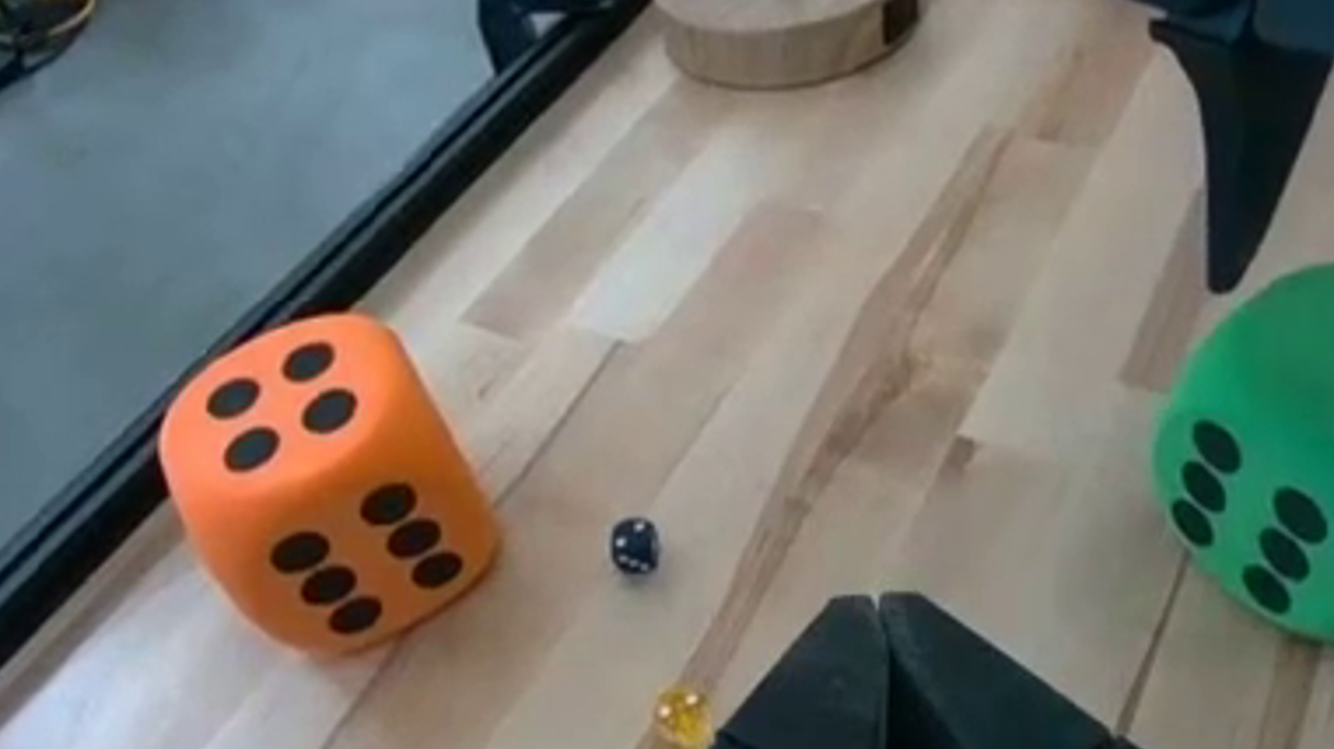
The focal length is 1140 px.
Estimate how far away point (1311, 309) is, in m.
0.31
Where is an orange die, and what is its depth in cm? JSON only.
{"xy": [334, 509], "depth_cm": 33.4}
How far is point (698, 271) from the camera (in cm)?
48.1
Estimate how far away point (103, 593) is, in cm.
41.4
